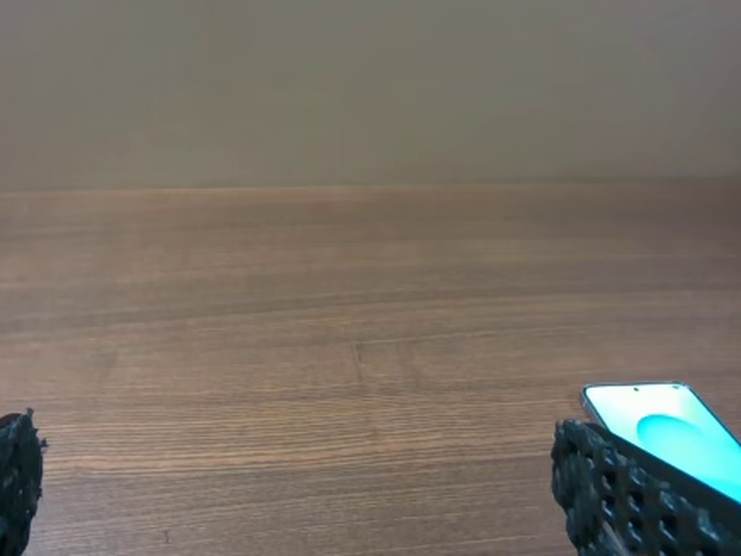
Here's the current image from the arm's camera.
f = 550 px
<question>Need to know: does aligning with the phone at (656,414) require a leftward move of the jaws?
1: No 2: Yes</question>
<answer>1</answer>
<question>What distance along the pointing axis separates the jaws from the phone at (656,414)?
1: 0.18 meters 2: 0.08 meters</question>
<answer>1</answer>
